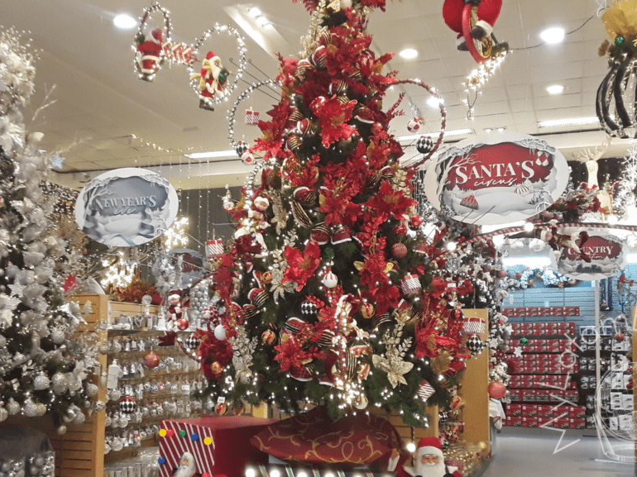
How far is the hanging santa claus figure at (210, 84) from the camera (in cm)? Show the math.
Endpoints: (225, 67), (199, 107)
Real size ≈ 28.2 cm
Apparent size = √((225 - 199)² + (107 - 67)²) = 48 px
Focal length ≈ 670 px
Distance from the camera = focal length × real size / apparent size = 670 × 28.2 / 48 = 393.6 cm
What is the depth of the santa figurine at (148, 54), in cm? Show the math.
Endpoints: (153, 30), (151, 81)
Real size ≈ 31.3 cm
Apparent size = √((153 - 151)² + (81 - 30)²) = 51 px
Distance from the camera = focal length × real size / apparent size = 670 × 31.3 / 51 = 411.2 cm
